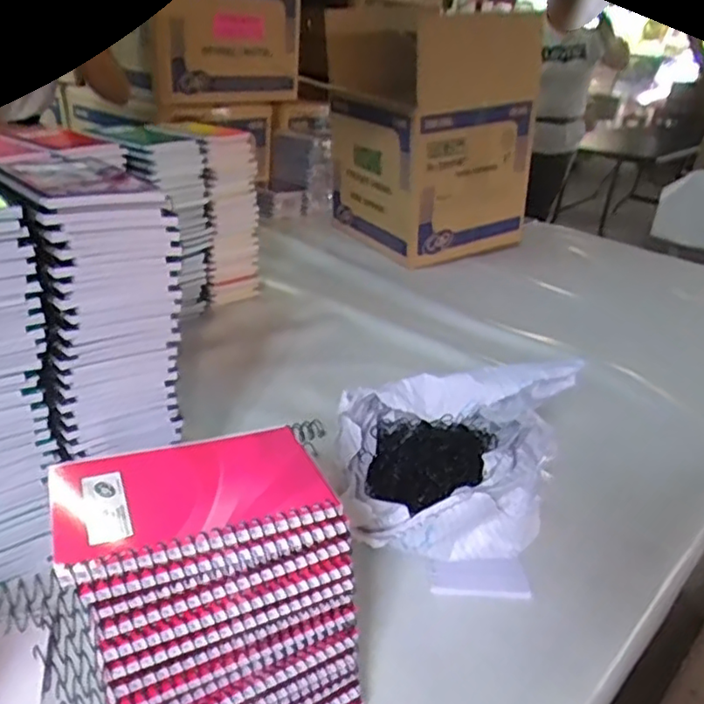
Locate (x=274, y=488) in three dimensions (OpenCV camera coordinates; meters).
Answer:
(-0.040, 0.071, 0.334)

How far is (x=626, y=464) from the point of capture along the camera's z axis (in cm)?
82.2

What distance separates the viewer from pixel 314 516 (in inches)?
12.41

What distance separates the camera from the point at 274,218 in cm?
140.5

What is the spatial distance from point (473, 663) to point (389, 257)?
905 millimetres

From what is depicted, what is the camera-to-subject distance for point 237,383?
79.9 cm

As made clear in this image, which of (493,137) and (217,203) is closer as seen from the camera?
(217,203)

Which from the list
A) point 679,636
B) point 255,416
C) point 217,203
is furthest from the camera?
point 679,636

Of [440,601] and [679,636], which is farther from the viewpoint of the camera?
[679,636]

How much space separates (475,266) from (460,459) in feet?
2.65

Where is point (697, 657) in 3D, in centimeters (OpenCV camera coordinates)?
(64.3, 56.8, 121.2)

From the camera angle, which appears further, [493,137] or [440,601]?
[493,137]

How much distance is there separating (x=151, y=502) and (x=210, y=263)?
672 mm

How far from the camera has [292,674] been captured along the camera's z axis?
0.35 m

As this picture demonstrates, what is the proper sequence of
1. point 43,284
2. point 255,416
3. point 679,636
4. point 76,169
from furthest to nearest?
point 679,636
point 255,416
point 76,169
point 43,284

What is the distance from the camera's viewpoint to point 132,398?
504 mm

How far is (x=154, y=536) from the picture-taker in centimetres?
29.2

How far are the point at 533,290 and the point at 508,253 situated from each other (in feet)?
0.30

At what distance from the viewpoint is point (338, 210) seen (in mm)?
1389

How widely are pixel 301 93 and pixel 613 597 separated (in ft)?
4.68

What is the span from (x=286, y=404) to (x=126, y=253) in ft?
1.12

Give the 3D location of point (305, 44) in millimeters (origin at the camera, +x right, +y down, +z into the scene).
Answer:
(-120, -788, 1644)

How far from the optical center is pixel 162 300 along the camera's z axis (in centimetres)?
48.5
